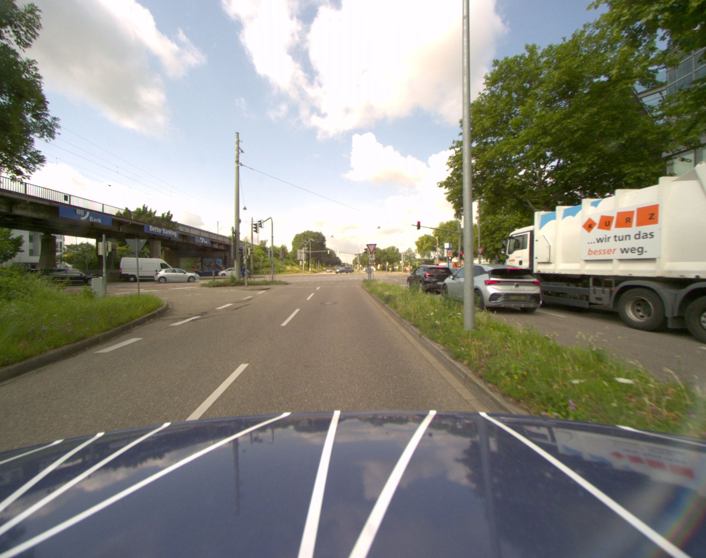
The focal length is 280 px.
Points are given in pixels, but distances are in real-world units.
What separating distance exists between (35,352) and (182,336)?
2.58 meters

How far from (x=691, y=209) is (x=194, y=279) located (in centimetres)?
3160

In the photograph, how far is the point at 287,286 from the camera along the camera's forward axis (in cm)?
2268

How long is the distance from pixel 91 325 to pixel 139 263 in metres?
25.4

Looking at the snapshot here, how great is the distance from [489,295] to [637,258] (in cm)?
323

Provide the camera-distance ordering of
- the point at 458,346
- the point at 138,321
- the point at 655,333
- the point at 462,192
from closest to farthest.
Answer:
the point at 458,346 < the point at 655,333 < the point at 138,321 < the point at 462,192

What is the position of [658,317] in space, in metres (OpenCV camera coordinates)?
(8.02, 1.01, 8.00)

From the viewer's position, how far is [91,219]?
23.1 m

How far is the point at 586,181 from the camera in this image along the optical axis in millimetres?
16452

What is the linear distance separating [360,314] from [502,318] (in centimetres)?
493

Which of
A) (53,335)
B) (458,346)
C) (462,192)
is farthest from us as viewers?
(462,192)

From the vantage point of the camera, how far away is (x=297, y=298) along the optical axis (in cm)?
1472

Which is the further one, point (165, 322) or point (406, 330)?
point (165, 322)

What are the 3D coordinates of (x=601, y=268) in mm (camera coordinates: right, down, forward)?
(6589, -290, 7960)

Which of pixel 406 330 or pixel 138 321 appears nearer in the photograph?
pixel 406 330

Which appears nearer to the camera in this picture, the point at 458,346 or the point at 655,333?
the point at 458,346

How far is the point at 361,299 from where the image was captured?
1396 cm

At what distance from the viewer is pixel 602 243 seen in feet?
25.6

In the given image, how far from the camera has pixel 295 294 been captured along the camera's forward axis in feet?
55.4

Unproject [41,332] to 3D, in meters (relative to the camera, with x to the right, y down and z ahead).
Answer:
(-6.77, 1.17, 5.80)

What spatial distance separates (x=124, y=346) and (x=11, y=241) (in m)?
74.2

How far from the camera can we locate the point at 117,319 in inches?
290

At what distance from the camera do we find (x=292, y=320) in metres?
8.94
